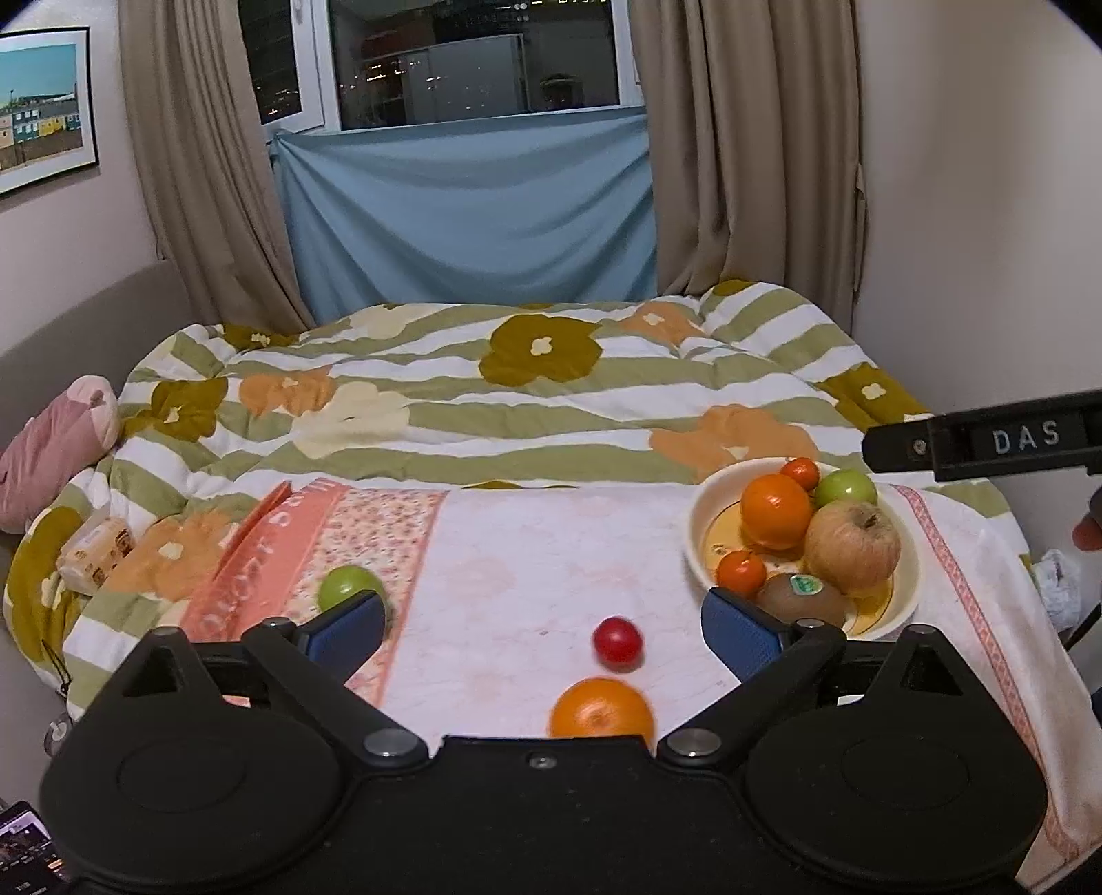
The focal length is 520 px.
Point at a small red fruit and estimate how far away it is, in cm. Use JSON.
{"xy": [618, 642], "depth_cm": 31.1}
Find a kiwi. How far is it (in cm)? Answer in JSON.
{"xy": [804, 597], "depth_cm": 29.3}
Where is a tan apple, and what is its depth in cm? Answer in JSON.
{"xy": [853, 546], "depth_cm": 29.6}
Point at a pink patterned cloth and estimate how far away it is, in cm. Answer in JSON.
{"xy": [524, 551], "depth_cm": 41.1}
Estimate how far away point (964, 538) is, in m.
0.355
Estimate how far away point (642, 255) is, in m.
1.478
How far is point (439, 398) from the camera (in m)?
0.971
